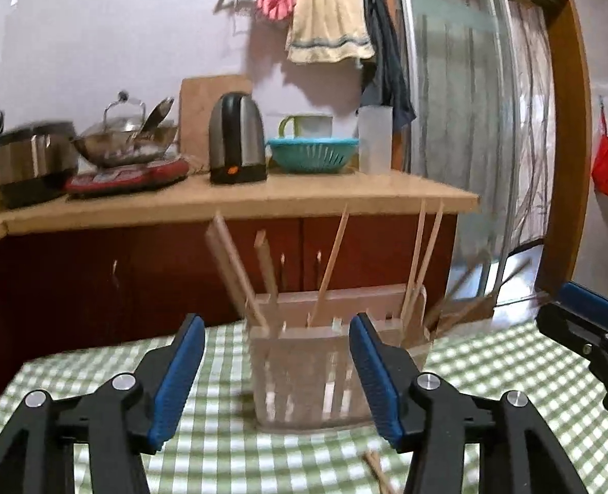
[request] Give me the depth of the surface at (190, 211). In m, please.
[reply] 0.568 m
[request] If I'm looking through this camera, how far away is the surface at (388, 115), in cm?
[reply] 88.9 cm
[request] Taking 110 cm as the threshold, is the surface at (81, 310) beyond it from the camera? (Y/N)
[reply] N
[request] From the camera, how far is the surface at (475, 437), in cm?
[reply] 6.7 cm
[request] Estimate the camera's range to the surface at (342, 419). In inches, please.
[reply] 11.9 in
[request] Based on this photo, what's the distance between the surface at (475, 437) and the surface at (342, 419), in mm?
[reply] 269 mm
